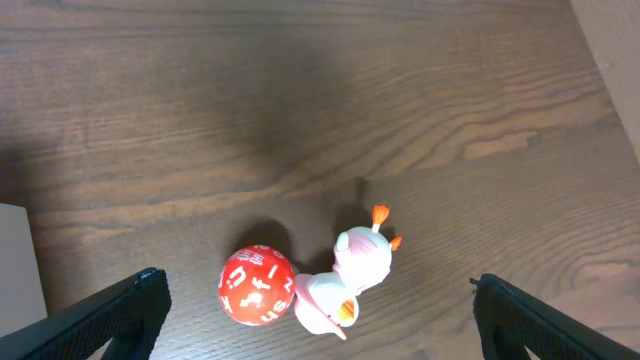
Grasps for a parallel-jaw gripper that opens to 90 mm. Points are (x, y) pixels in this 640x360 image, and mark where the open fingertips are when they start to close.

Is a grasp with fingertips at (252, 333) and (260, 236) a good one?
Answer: Yes

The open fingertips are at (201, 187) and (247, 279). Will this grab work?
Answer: No

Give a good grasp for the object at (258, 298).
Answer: [[209, 308], [300, 260]]

